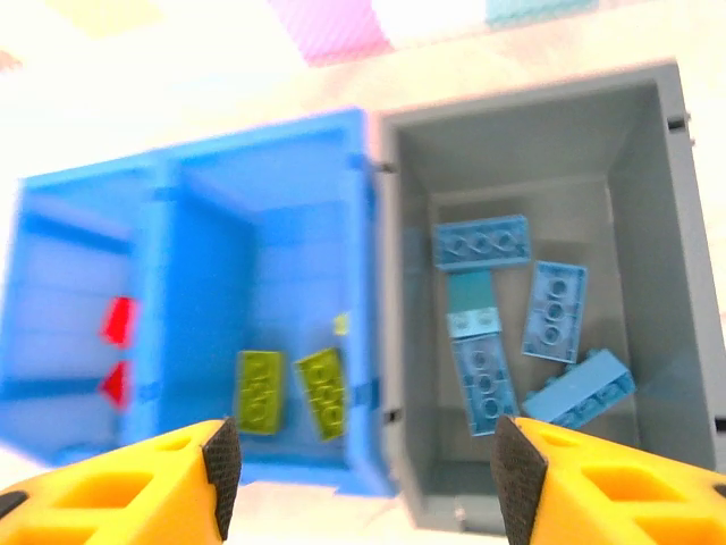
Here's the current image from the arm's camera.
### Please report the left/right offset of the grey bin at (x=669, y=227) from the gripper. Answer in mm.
150 millimeters right.

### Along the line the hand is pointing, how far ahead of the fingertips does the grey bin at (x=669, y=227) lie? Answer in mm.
135 millimeters.

